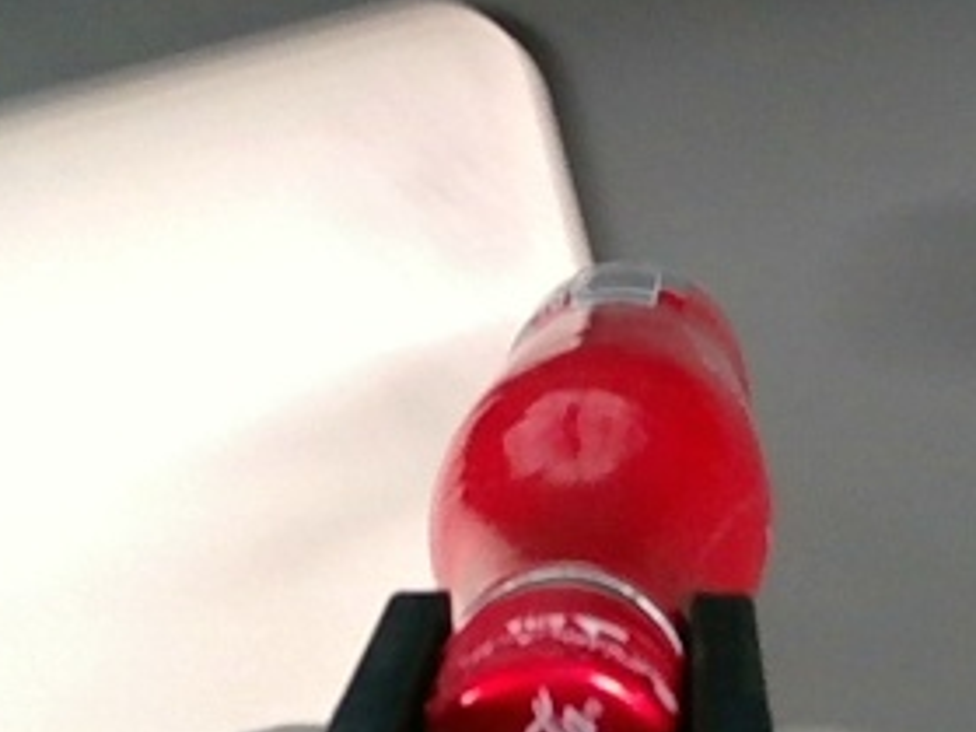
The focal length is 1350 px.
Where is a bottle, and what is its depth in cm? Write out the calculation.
Pixel: (599, 495)
Edge pixels: (439, 577), (754, 590)
Size in the image = sqrt((754 - 439)^2 + (590 - 577)^2) = 315 px
Physical size: about 4.2 cm
Distance from the camera = focal length * physical size / size in the image = 1350 * 4.2 / 315 = 18.0 cm
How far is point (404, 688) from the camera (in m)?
0.130
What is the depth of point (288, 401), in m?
0.467
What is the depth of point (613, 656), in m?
0.126
